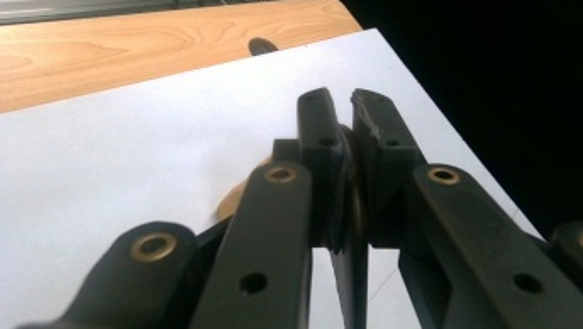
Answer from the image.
I need to know if the spot at (131, 16) is closer than 180 mm to the camera. True or false? false
I need to know if the spot at (338, 100) is closer than 1000 mm to the camera. True or false? true
I need to know if the spot at (133, 199) is closer than 100 mm to the camera. True or false? false
I need to know if the spot at (260, 27) is closer than 900 mm to the camera. True or false? true
I need to know if the spot at (55, 200) is closer than 500 mm to the camera. True or false? true
